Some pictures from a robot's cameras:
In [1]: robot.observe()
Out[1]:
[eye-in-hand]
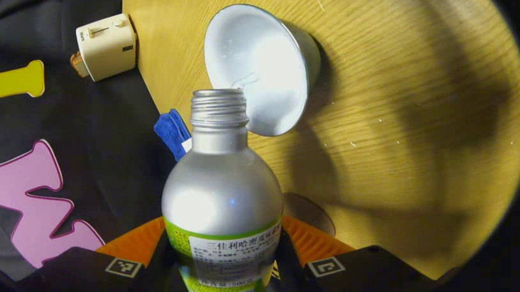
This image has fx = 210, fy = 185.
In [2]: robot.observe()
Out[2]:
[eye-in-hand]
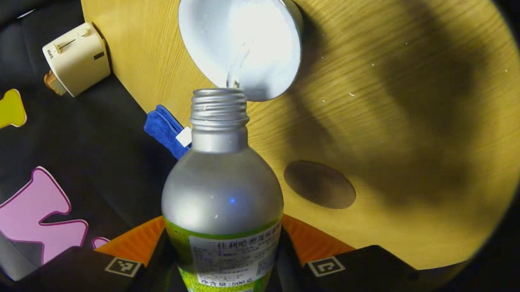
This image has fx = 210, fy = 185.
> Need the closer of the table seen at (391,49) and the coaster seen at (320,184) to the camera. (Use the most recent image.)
the table
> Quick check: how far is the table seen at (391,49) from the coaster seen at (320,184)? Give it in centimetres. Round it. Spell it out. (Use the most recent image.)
twenty centimetres
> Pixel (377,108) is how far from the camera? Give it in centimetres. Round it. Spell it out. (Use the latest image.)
thirteen centimetres
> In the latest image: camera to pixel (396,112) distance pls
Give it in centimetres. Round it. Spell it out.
twelve centimetres
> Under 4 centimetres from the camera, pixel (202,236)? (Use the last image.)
no
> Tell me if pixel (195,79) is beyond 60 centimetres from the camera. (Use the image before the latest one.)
no
